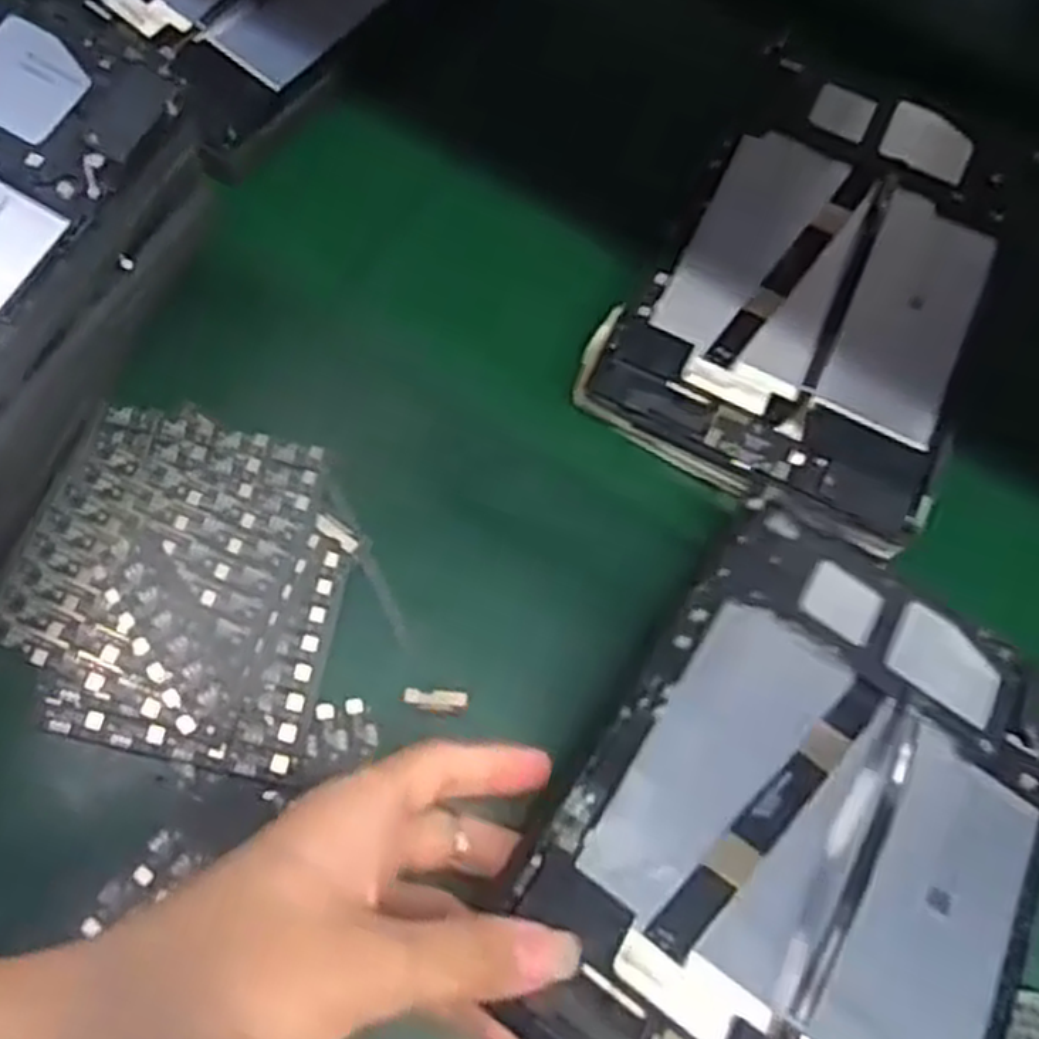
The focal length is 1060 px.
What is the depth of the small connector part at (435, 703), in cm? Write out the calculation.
Edges: (401, 698), (469, 702)
Actual span ≈ 2.8 cm
Apparent span = √((469 - 401)² + (702 - 698)²) = 68 px
Distance = focal length × actual span / apparent span = 1060 × 2.8 / 68 = 43.6 cm
